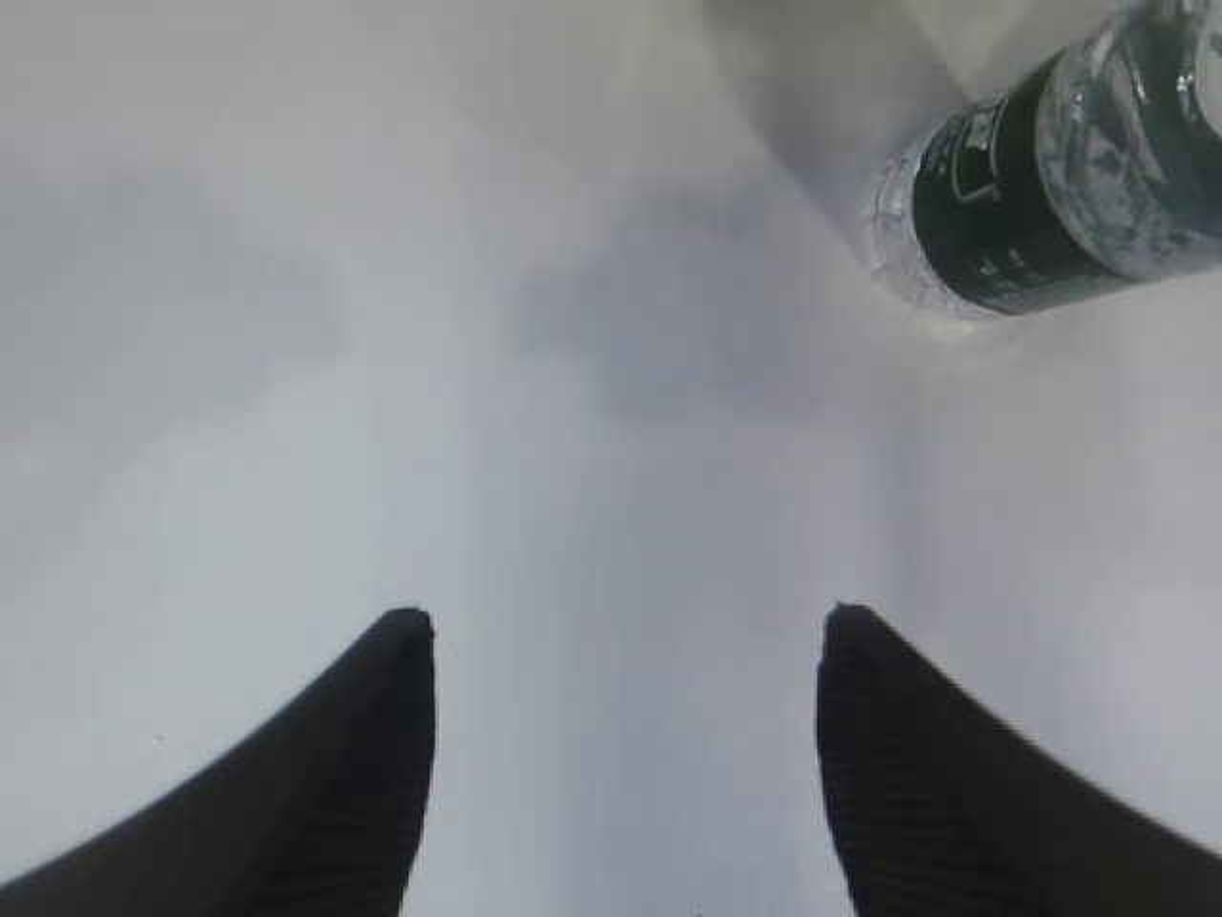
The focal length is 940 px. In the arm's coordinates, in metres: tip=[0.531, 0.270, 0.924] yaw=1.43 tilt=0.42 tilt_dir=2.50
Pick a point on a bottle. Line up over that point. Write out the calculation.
Bottle: pixel (1072, 190)
Spot straight below the gripper: (516, 544)
Offset right in the picture ≈ 0.101 m
Offset up in the picture ≈ 0.081 m
Picture right, in the arm's axes = (cos(yaw), sin(yaw)) = (cos(1.43), sin(1.43)) = (0.140, 0.990)
Picture up, in the arm's axes = (-sin(yaw), cos(yaw)) = (-0.990, 0.140)
Move = offset right * picture right + offset up * picture up = 0.101 * (0.140, 0.990) + 0.081 * (-0.990, 0.140) = (-0.066, 0.111) m
Target = tip + move = (0.531, 0.270) + (-0.066, 0.111) = (0.465, 0.381) m
Length of the move = sqrt((-0.066)^2 + 0.111^2) = 0.129 m
Lined up already (within 0.02 m)? 0.129 >= 0.02, so no
